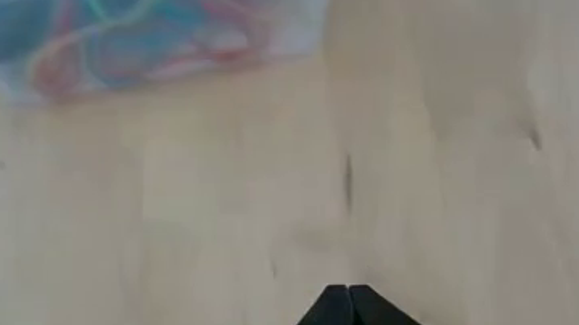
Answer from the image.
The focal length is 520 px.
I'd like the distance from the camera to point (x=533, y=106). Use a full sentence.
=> Seen from the camera, point (x=533, y=106) lies at a depth of 9.8in.
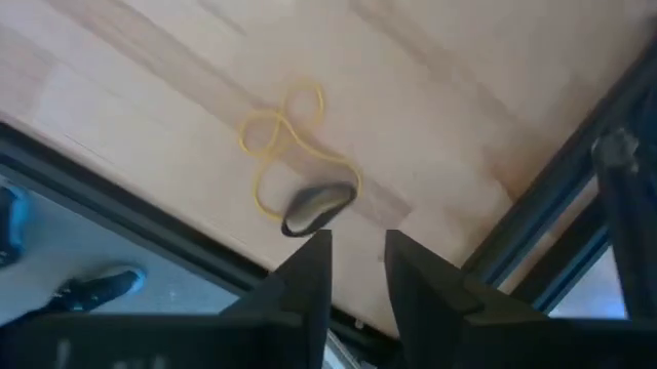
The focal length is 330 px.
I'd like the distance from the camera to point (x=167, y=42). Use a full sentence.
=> Seen from the camera, point (x=167, y=42) lies at a depth of 7.4in.
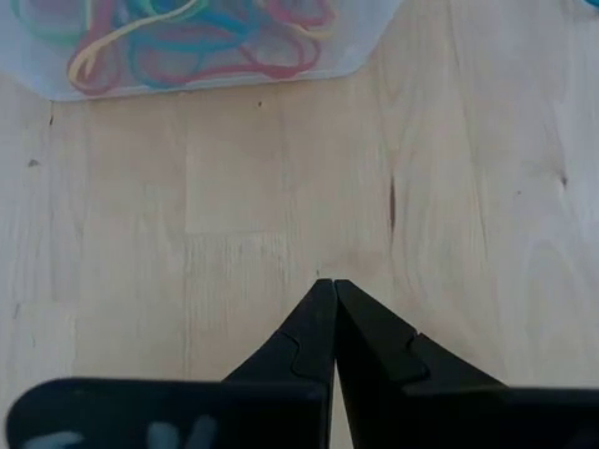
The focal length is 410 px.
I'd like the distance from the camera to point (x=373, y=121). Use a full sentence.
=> Seen from the camera, point (x=373, y=121) lies at a depth of 8.0in.
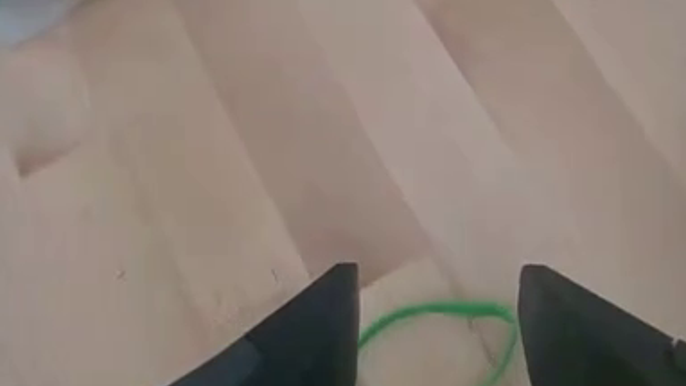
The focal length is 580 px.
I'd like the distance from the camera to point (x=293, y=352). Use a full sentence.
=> Seen from the camera, point (x=293, y=352) lies at a depth of 2.8in.
